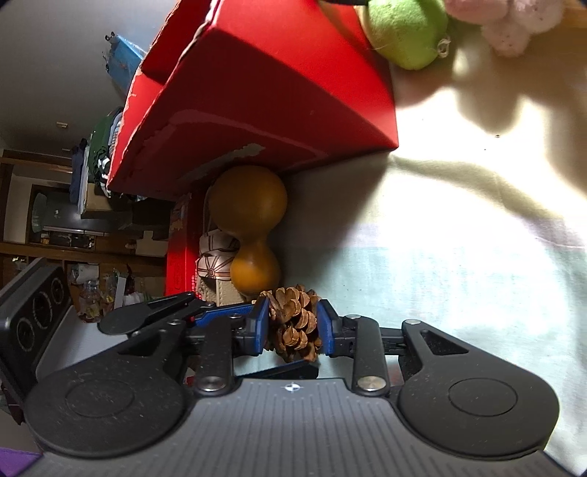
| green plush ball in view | yes |
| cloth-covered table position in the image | (x=458, y=239) |
